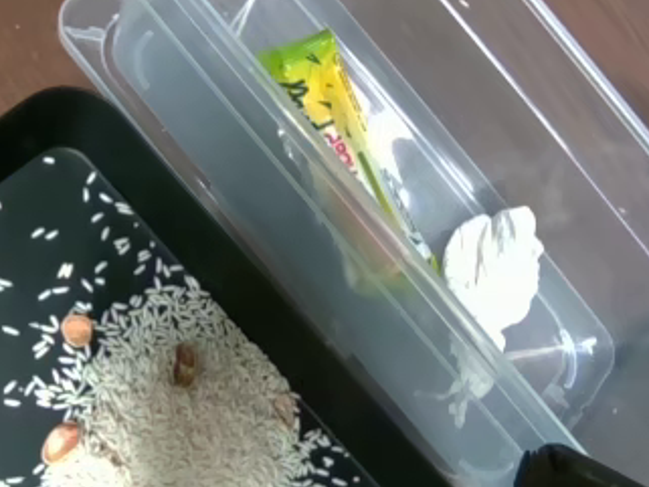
What is the depth value of the surface at x=502, y=59?
Answer:
Approx. 334 mm.
Figure out whether the surface at x=623, y=3 or the surface at x=271, y=328 is nearer the camera.
Answer:
The surface at x=271, y=328.
In this picture, how far from the camera is the surface at x=138, y=79?
Answer:
Approx. 310 mm.
Give me the direct distance from the surface at x=120, y=294 to the surface at x=500, y=201.
Answer:
Approx. 219 mm.
How far does the camera sit from the surface at x=500, y=201?
Answer:
Approx. 389 mm.
The surface at x=138, y=79 from the surface at x=502, y=59, distance?
Answer:
Approx. 175 mm.
What distance separates the surface at x=120, y=294 from the camera?
Answer:
Approx. 286 mm.
